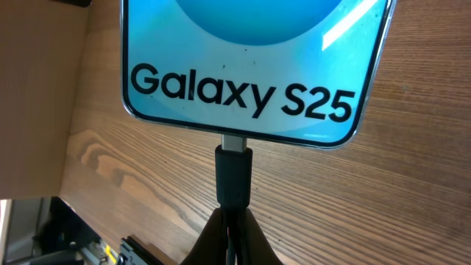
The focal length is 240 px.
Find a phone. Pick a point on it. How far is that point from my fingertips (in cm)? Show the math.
Where the fingertips would meet: at (232, 219), depth ≈ 9.5 cm
Phone: at (247, 68), depth ≈ 6.3 cm
Forward = object depth − fingertip depth = 6.3 − 9.5 = -3.2 cm
Right of the fingertips ≈ 0.4 cm
Down from the fingertips ≈ -5.2 cm
Straight-line distance = √(forward² + right² + down²) = √((-3.2)² + 0.4² + (-5.2)²) = 6.1 cm
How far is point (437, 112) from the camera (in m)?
0.232
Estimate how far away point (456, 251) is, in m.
0.217
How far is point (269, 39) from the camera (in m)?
0.061
